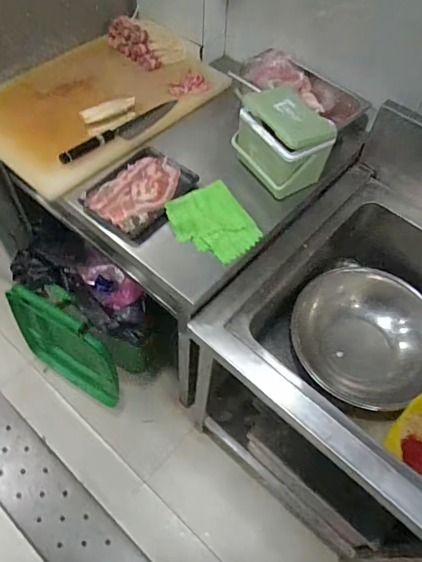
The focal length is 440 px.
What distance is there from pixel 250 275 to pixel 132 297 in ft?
1.225

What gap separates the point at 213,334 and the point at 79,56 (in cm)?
86.6

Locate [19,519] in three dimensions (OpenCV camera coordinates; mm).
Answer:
(-568, 707, 1305)

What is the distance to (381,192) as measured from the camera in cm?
110.8

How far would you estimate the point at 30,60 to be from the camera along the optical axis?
114.7 cm

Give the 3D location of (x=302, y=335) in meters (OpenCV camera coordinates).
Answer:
(0.222, 0.133, 1.072)

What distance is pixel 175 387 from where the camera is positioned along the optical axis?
1.475 metres

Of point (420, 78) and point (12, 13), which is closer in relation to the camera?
point (420, 78)

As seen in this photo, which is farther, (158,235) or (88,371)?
(88,371)

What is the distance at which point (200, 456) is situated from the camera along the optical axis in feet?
4.633

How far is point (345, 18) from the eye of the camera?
1.030 m

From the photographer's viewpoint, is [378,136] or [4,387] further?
[4,387]

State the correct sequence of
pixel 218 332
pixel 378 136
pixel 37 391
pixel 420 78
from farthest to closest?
pixel 37 391
pixel 378 136
pixel 420 78
pixel 218 332

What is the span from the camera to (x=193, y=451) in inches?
56.02

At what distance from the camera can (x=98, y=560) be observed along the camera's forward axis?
49.24 inches

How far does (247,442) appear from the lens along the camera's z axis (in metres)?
1.260

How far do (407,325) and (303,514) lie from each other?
0.602 metres

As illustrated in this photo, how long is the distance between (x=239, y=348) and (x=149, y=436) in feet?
2.519

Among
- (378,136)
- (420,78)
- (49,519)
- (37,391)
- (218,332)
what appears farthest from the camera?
(37,391)

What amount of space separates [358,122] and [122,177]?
57.6cm

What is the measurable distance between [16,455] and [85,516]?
0.297 m

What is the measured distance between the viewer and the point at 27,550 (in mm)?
1262

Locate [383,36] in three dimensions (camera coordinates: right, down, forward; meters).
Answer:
(0.383, -0.542, 0.976)
